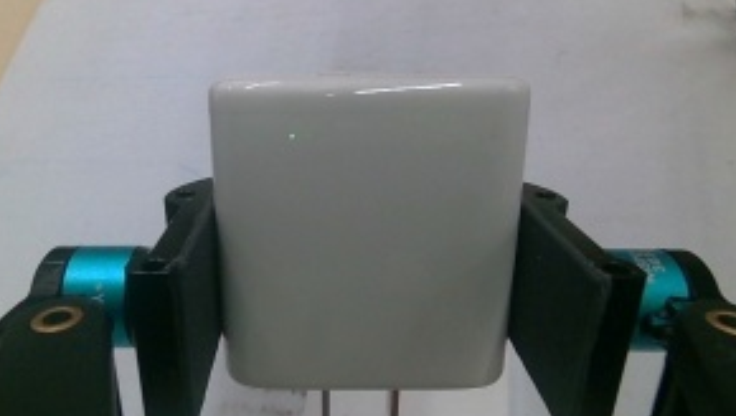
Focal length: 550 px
- the spot at x=102, y=1 distance from lens: 0.42 m
- distance from the white plug adapter at x=369, y=244 to the spot at x=118, y=57: 0.37 m
- the white plug adapter at x=369, y=244 camera distance: 0.09 m
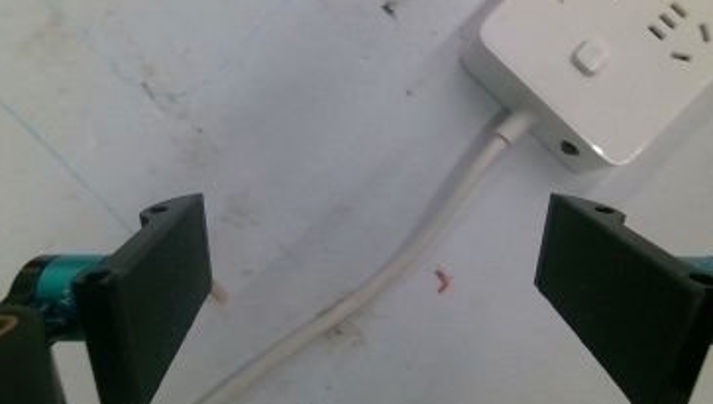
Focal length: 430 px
- the spot at x=228, y=202 distance from lens: 0.21 m
- distance from the spot at x=274, y=234 to the spot at x=692, y=253: 0.20 m
- the spot at x=258, y=389 camera distance: 0.20 m
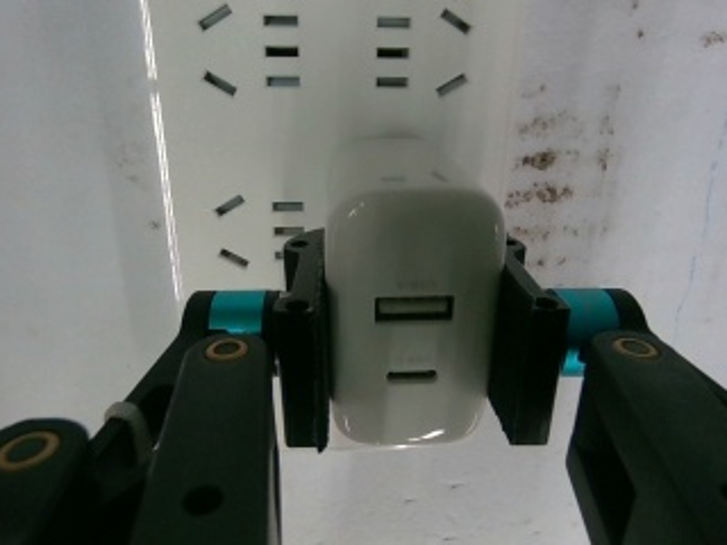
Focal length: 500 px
- the white USB charger at x=414, y=300 distance from lens: 0.09 m
- distance from the white USB charger at x=414, y=300 to the spot at x=207, y=403: 0.04 m
- the spot at x=555, y=487 camera distance: 0.20 m
